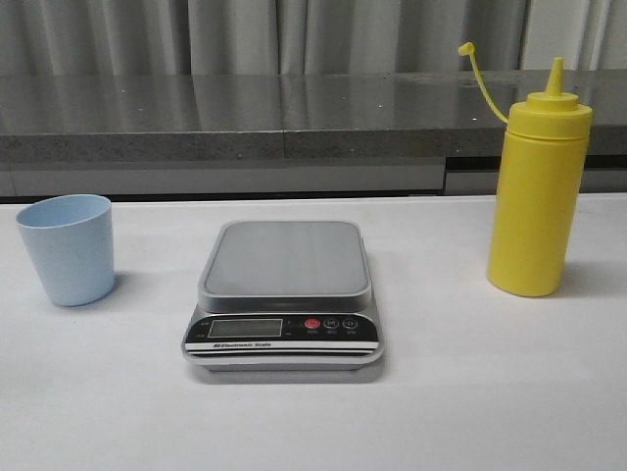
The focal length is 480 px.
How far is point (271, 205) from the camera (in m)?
0.646
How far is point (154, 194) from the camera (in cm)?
67.1
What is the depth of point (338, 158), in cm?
65.2
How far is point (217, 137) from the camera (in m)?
0.624
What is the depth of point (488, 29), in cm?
125.1
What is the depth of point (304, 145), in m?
0.633
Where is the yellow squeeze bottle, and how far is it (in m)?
(541, 167), 0.389 m
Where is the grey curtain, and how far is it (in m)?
(39, 38), 1.257 m
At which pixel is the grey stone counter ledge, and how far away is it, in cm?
(365, 115), 129.1 cm
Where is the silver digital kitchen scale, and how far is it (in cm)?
(286, 302), 38.9 cm
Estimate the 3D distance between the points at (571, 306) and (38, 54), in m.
1.374
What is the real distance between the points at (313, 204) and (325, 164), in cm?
6.0
